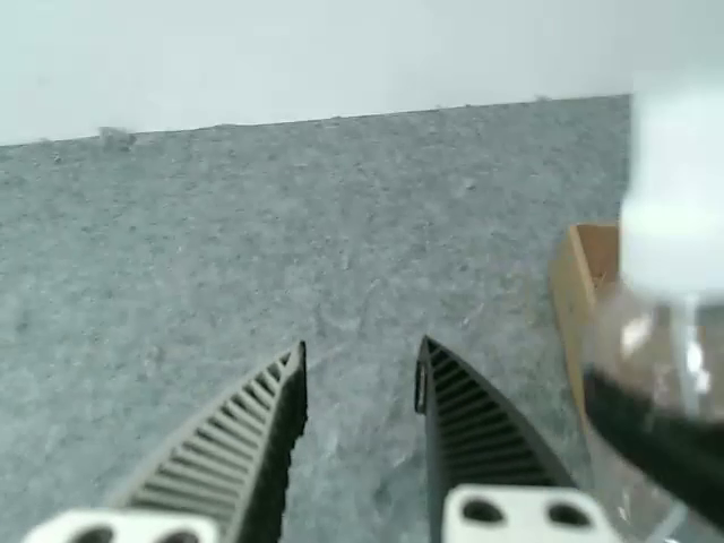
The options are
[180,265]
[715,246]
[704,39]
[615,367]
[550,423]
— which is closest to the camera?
[715,246]

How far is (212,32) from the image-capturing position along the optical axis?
17.48 inches

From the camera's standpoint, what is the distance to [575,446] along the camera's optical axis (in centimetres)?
28.4

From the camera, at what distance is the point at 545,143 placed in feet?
1.551

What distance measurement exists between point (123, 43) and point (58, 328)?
257 mm

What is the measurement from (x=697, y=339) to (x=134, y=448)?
28.8cm

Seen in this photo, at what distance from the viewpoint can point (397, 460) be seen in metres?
0.282

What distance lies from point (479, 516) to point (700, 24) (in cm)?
55.8

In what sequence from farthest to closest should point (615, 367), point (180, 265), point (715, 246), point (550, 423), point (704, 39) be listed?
point (704, 39), point (180, 265), point (550, 423), point (615, 367), point (715, 246)

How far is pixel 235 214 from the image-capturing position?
42.5 centimetres

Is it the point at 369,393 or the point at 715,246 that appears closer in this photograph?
the point at 715,246

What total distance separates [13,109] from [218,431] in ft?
1.757

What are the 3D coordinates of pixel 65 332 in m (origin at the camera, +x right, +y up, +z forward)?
(-0.203, -0.039, 0.352)

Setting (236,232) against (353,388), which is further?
(236,232)

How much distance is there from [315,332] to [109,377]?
133mm

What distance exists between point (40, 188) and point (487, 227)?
0.395m

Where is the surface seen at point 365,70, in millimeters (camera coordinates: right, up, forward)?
(5, 192, 480)

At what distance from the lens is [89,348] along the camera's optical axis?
0.342 meters

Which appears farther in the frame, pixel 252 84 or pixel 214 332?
pixel 252 84

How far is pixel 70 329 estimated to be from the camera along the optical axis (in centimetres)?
35.4

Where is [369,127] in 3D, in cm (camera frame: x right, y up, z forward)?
(0.8, 14.5, 50.0)

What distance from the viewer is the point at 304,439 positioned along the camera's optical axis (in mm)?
292

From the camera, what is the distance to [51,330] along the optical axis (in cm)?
35.4
